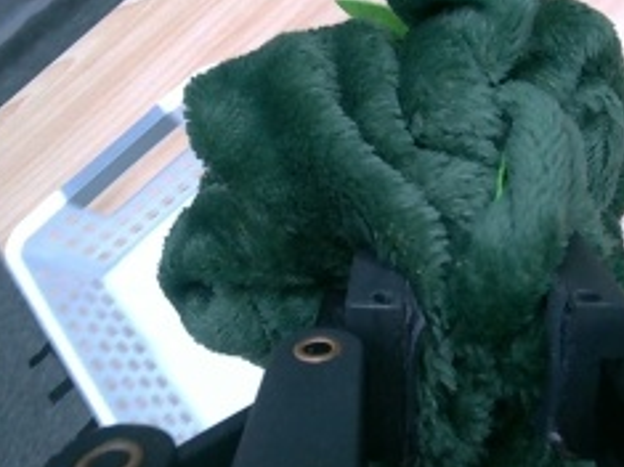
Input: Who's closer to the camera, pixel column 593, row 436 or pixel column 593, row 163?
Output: pixel column 593, row 436
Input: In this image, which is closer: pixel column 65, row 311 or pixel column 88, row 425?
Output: pixel column 65, row 311
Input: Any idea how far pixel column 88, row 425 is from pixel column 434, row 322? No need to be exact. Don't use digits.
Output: one hundred fourteen centimetres
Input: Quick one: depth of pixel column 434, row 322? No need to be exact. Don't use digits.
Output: eight centimetres
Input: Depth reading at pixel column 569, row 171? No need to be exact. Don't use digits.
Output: eight centimetres
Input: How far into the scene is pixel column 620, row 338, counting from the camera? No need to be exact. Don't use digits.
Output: seven centimetres
